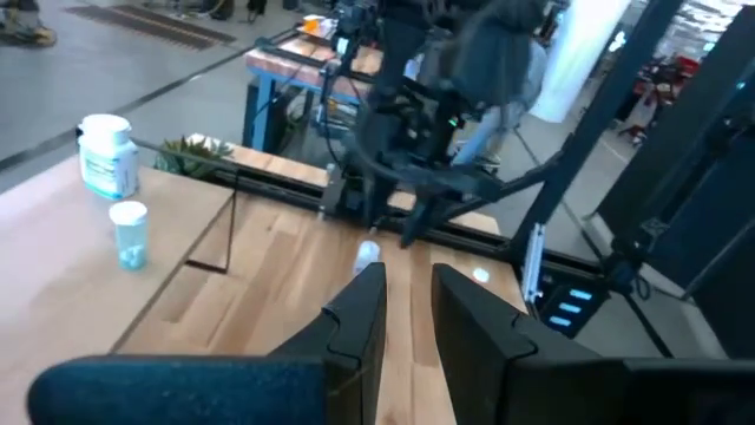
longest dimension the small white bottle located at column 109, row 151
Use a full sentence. The span of the small white bottle located at column 109, row 151 along its longest direction is 9.0 cm.
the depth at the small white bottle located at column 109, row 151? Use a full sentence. The range from the camera to the small white bottle located at column 109, row 151 is 39.5 cm.
